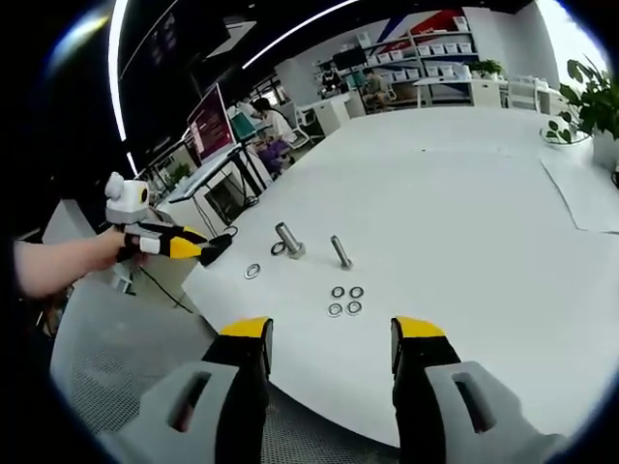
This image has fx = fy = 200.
Comparing how far the surface at (353, 392) and the surface at (317, 296) are from the camera, the nearer is the surface at (353, 392).
Measured from the camera, the surface at (383, 356) is 18 cm away.
Measured point to point, the surface at (383, 356) and the surface at (369, 177) are 39 cm apart.
The camera sees the surface at (358, 271) at a depth of 28 cm.
Seen from the camera, of the surface at (292, 194) and the surface at (289, 214) the further one is the surface at (292, 194).
The surface at (369, 177) appears at a camera distance of 47 cm.
The distance separating the surface at (358, 271) and the surface at (292, 194) is roughly 35 cm.
